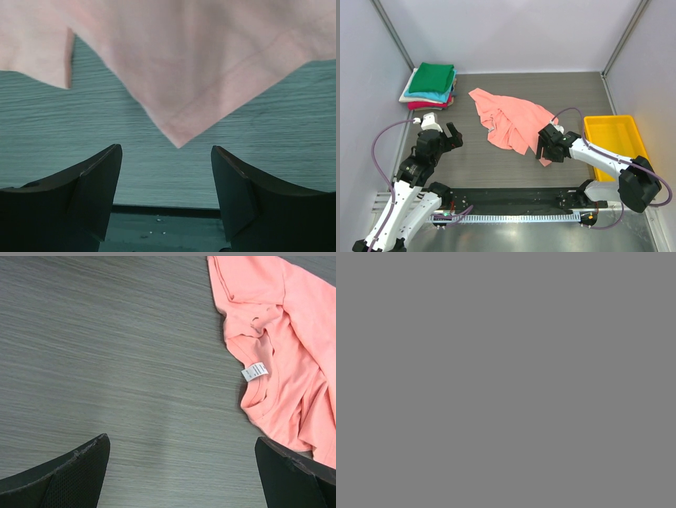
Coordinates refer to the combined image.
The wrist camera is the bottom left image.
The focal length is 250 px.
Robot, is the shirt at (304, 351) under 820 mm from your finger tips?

Yes

